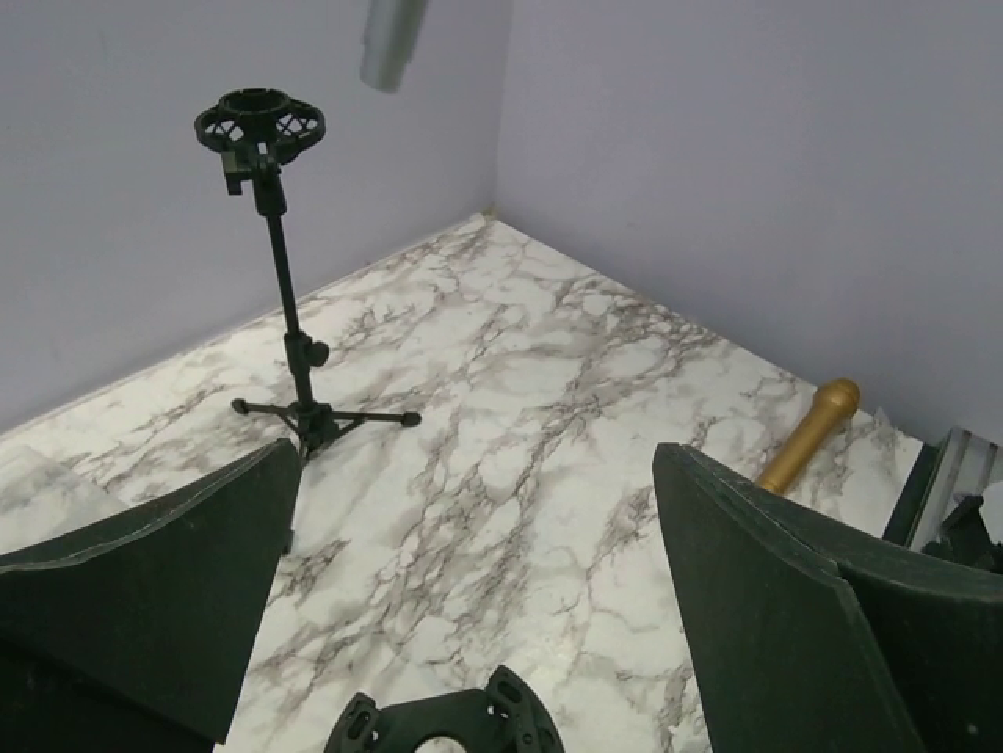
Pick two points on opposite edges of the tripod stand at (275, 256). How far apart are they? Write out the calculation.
Actual size ≈ 29.9 cm
Endpoints: (224, 96), (335, 439)
Size in pixels = √((335 − 224)² + (439 − 96)²) = 361 px
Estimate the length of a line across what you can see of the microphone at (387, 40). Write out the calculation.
Actual size ≈ 2.8 cm
Endpoints: (364, 34), (413, 48)
Size in pixels = √((413 − 364)² + (48 − 34)²) = 51 px
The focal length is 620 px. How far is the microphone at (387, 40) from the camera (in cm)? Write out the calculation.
Depth = focal length × actual size / size in pixels = 620 × 2.8 / 51 = 34.0 cm
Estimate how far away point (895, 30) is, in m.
0.602
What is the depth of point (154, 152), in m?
0.587
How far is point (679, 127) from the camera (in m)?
0.786
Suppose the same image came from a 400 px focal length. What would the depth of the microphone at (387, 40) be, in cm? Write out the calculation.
Depth = focal length × actual size / size in pixels = 400 × 2.8 / 51 = 22.0 cm
